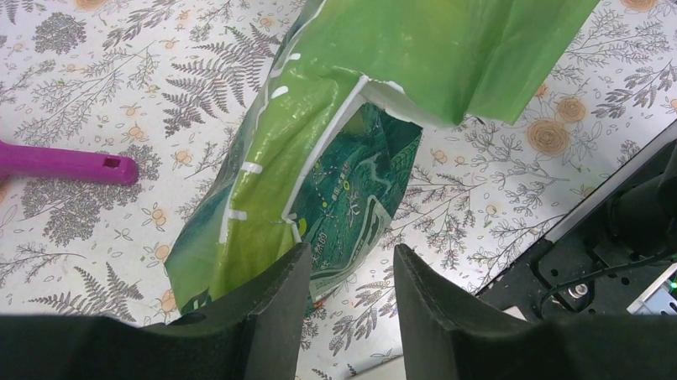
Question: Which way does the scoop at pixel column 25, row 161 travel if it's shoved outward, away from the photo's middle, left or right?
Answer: left

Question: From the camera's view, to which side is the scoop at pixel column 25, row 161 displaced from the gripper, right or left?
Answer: left

